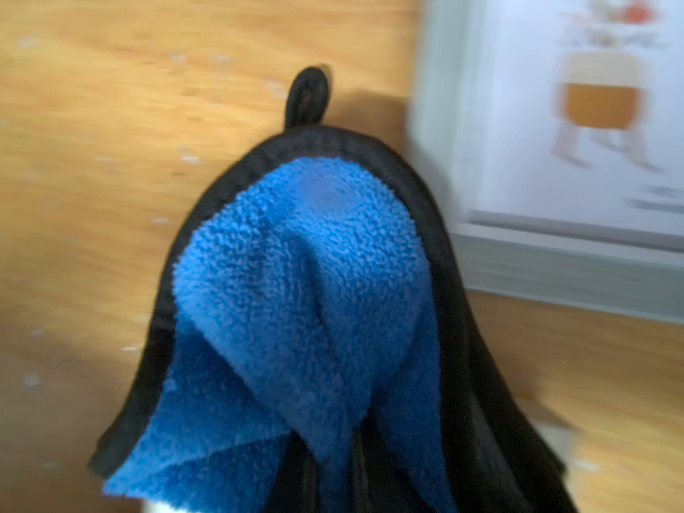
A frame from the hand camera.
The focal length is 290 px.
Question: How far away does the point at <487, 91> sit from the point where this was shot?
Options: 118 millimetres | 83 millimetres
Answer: 118 millimetres

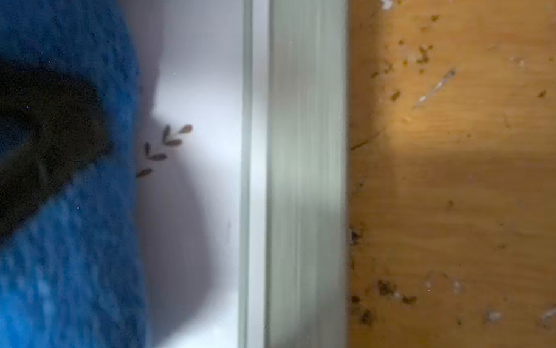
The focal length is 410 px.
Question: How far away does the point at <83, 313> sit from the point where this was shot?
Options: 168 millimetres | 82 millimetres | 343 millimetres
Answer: 82 millimetres

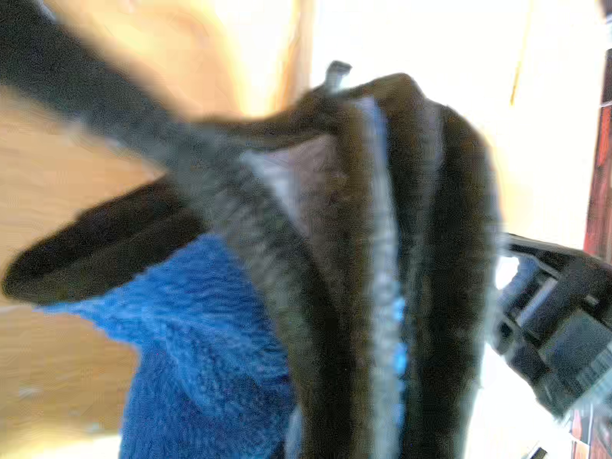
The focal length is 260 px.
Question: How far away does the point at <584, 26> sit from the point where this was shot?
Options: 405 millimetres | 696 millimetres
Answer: 405 millimetres

